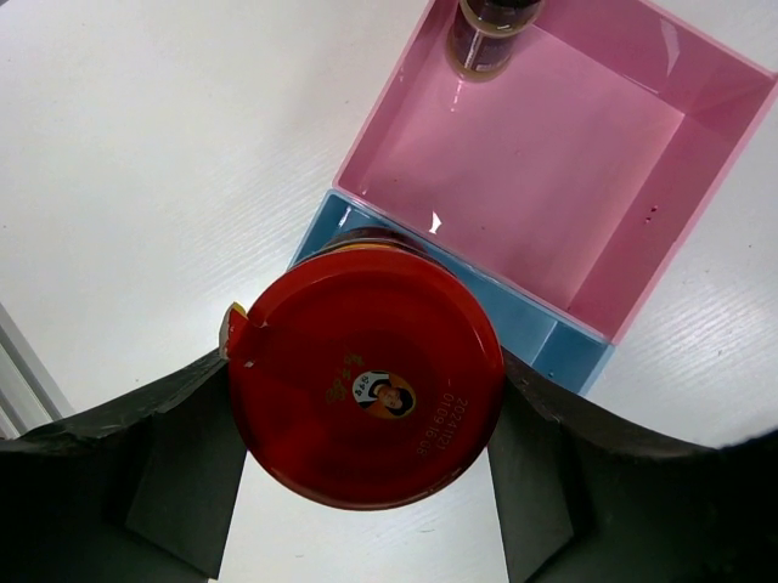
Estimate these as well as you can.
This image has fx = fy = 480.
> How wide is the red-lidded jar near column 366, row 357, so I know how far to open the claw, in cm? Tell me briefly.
About 6.4 cm, judging by the image.
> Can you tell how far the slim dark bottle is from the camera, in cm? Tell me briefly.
I'd say 21.9 cm.
